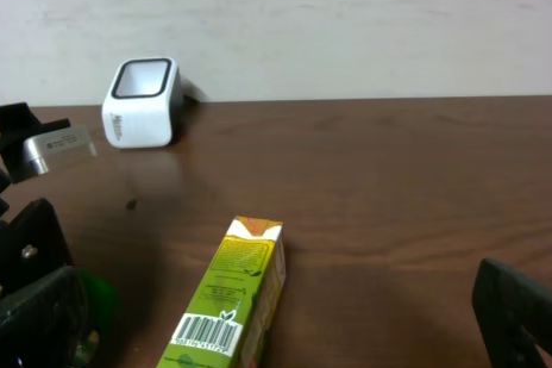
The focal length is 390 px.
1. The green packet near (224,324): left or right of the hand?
Easy: left.
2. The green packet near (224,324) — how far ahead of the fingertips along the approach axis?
I'd say 0.080m.
